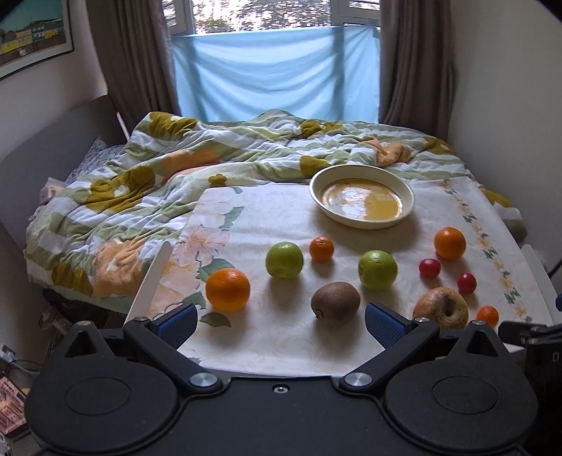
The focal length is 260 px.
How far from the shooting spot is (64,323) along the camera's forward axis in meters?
0.90

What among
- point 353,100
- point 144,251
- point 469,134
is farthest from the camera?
point 353,100

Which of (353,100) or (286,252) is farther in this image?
(353,100)

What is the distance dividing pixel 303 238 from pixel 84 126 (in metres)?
1.46

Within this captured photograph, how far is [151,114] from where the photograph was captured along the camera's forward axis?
41.78 inches

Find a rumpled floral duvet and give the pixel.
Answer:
(211, 165)

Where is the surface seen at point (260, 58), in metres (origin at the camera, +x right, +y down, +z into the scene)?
(-0.127, -1.138, 1.292)

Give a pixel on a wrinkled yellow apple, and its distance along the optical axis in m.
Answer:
(440, 308), 0.243 m

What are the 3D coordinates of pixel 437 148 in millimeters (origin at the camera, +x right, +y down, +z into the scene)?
(762, -471, 1048)

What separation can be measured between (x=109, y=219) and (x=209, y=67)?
1166 mm

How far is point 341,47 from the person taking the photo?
3.987 feet

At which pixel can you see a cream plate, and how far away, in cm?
(361,201), 47.2 cm

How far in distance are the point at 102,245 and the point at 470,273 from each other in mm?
968

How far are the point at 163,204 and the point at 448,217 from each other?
0.86m

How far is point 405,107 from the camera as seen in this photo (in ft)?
4.20

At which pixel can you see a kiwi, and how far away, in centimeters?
(335, 304), 28.5 centimeters

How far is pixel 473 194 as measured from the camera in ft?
1.56

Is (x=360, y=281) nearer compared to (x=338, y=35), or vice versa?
(x=360, y=281)

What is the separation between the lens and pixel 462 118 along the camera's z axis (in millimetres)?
1042

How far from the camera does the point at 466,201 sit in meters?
0.47

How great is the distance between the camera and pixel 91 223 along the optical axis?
76.3 centimetres
